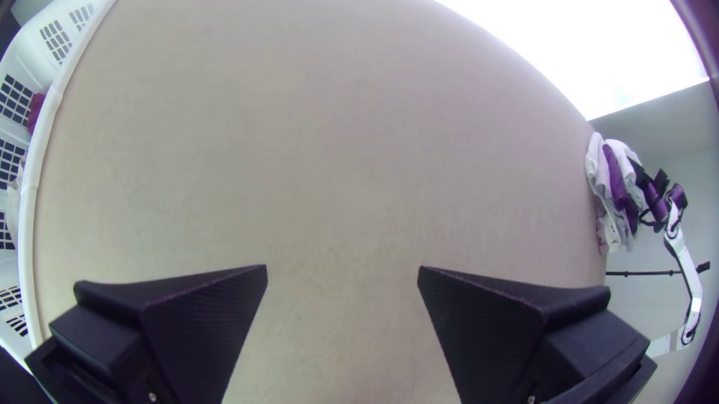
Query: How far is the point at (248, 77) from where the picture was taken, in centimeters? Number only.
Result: 20
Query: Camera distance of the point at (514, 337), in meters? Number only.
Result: 0.05
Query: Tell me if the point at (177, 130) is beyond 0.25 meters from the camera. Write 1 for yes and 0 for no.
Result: 0
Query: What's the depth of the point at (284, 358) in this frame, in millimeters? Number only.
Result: 184
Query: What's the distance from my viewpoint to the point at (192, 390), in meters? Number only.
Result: 0.05
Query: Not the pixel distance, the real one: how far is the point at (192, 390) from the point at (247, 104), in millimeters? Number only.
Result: 206
